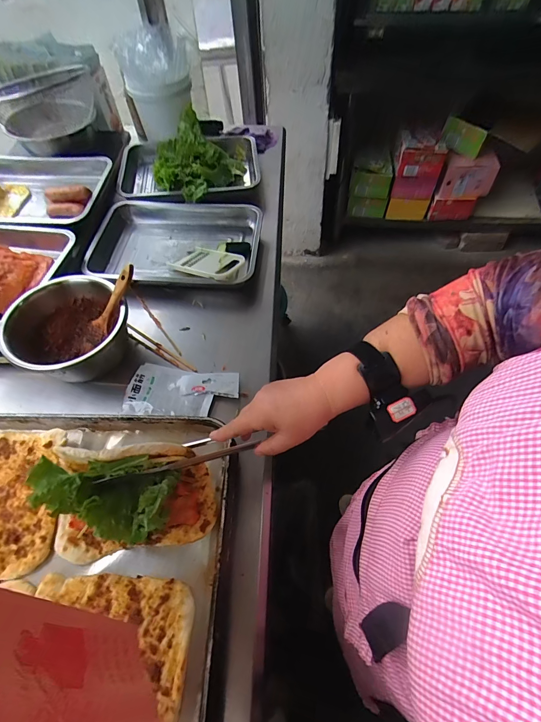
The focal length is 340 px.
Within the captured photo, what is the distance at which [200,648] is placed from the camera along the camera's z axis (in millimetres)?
342

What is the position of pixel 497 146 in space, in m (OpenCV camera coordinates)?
(1.151, -1.044, 1.853)

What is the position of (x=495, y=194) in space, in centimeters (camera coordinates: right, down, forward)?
(122.8, -86.8, 195.7)

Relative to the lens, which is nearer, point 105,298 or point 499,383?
point 499,383

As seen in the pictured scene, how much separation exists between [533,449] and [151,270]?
758 mm

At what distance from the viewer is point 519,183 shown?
197.3 centimetres

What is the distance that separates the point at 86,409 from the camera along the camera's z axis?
0.582 meters

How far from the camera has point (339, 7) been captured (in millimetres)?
1309

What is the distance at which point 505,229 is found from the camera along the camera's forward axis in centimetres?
206.8

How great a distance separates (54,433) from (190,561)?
25.2cm

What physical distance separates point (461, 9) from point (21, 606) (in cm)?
219.2

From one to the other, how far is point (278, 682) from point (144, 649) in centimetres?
76.3

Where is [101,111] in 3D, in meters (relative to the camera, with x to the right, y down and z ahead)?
(-0.454, -0.657, 1.056)

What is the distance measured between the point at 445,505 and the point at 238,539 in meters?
0.341

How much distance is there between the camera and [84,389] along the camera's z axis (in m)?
0.609

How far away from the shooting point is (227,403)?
0.582 metres

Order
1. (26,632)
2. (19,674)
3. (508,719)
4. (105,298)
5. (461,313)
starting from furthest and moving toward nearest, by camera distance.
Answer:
(105,298) > (461,313) > (26,632) > (19,674) > (508,719)

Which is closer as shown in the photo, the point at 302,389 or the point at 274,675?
the point at 302,389

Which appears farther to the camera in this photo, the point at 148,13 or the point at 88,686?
the point at 148,13

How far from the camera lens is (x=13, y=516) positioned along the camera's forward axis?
42.1cm

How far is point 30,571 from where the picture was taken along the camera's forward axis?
38.5cm

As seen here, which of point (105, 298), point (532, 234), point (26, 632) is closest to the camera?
point (26, 632)

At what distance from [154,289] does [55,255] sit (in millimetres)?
223
